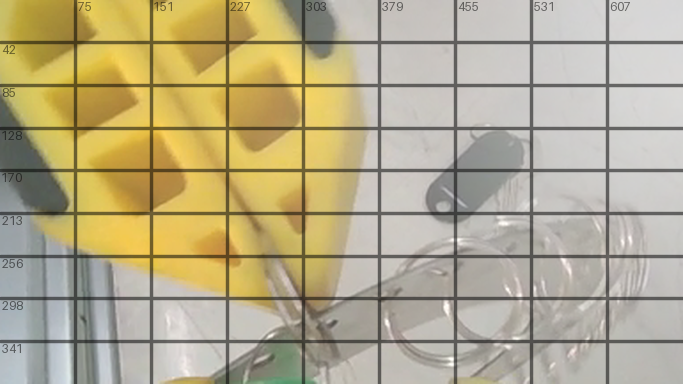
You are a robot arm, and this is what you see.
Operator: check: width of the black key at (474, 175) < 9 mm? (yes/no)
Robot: no
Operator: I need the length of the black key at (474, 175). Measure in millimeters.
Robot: 48 mm
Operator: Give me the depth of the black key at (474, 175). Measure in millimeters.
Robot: 291 mm
